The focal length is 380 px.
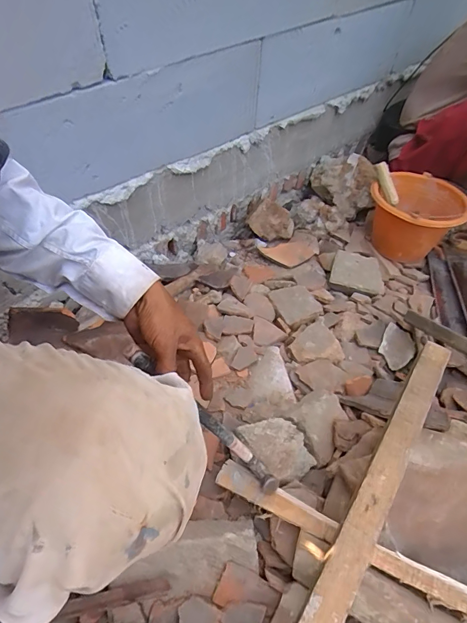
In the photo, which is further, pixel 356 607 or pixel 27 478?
pixel 356 607

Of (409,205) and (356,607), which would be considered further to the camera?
(409,205)

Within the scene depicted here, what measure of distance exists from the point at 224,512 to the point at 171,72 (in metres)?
0.77

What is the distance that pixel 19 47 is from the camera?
543 millimetres

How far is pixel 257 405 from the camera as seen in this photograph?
0.72 metres

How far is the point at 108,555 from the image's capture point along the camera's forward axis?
174 mm

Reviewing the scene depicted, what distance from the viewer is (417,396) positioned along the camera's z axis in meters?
0.53

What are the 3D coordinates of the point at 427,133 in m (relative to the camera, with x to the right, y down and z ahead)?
(0.567, -0.520, 1.117)

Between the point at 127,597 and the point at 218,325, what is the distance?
1.664ft

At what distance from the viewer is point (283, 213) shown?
1136 millimetres

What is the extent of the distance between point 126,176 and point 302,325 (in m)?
0.51

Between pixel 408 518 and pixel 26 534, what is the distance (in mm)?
506

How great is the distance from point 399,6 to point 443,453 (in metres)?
1.15

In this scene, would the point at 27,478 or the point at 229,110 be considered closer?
the point at 27,478

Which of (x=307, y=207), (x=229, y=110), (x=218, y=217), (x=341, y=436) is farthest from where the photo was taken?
(x=307, y=207)

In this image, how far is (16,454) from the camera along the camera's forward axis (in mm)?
177

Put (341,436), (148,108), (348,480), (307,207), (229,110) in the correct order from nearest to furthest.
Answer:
(348,480) → (341,436) → (148,108) → (229,110) → (307,207)

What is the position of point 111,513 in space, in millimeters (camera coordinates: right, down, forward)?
(-55, 91, 172)

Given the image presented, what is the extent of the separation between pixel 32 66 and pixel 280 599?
2.655ft

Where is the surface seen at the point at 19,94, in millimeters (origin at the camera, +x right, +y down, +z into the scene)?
(-326, -329, 581)

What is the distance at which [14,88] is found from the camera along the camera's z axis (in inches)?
22.49

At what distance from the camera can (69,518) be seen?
6.55 inches

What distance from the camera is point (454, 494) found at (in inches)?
21.13
